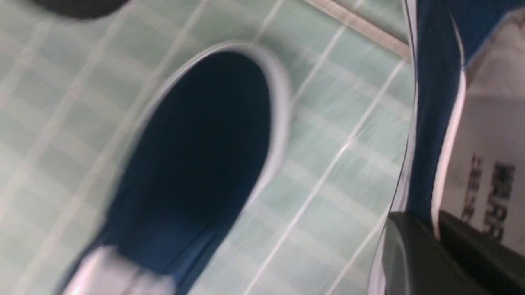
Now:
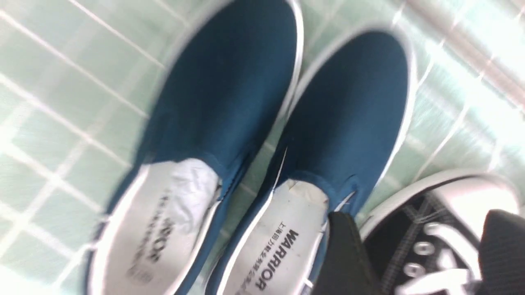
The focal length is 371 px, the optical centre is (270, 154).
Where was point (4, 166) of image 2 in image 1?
[5, 234]
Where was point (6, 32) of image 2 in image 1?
out of view
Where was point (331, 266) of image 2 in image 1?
on the gripper
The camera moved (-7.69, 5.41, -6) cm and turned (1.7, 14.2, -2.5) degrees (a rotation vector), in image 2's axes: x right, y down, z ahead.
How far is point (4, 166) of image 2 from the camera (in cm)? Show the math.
Match in image 1: (5, 234)
Lens distortion: small
With the camera's turn undone = (5, 234) rotated by (-1.7, -14.2, 2.5) degrees = (-176, 251)
Shift in x = -176 - 4 = -180 px
Pixels from centre = -176 - 270 = -446 px
Depth = (focal length · move right - pixels from centre · move ahead) / shift = (371 · (-7.69) - (-446) · (-6)) / (-180) = (-2852.99 - 2676) / (-180) = -5528.99 / (-180) = 30.7 cm
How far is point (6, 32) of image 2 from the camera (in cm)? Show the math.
Match in image 1: out of view, so can't triangulate
Depth by eye ≈ 30.5 cm
